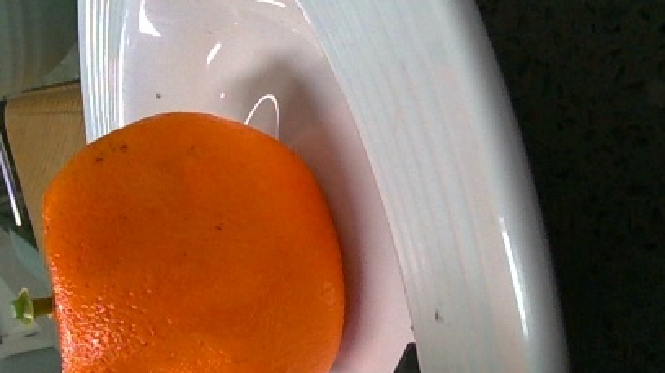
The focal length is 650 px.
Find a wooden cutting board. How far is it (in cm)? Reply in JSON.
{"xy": [51, 142], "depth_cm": 31.5}
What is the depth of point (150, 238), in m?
0.12
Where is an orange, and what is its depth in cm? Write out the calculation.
Location: (193, 251)
Opposite edges: (56, 302), (340, 261)
Span in the image = √((340 − 56)² + (302 − 261)²) = 287 px
Real span ≈ 5.6 cm
Distance from the camera = focal length × real span / span in the image = 650 × 5.6 / 287 = 12.7 cm
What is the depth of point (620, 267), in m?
0.10
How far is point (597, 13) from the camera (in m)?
0.10
